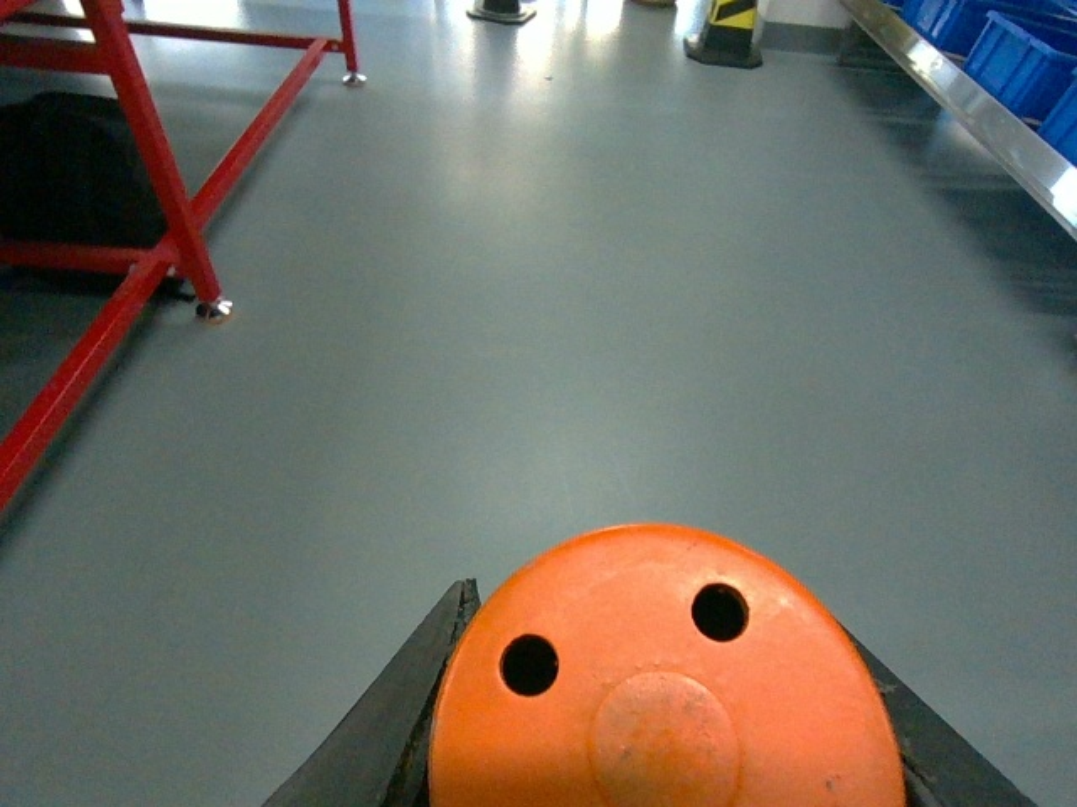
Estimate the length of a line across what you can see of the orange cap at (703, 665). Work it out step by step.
Real size: about 4.3 cm
Edge pixels: (448, 665), (865, 665)
Apparent size = 865 - 448 = 417 px
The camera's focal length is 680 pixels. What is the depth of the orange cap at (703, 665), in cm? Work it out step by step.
Depth = focal length * real size / apparent size = 680 * 4.3 / 417 = 7.0 cm
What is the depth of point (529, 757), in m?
0.064
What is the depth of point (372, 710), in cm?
7.0
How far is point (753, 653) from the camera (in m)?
0.066
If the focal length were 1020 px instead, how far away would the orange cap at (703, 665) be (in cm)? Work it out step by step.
Depth = focal length * real size / apparent size = 1020 * 4.3 / 417 = 10.5 cm
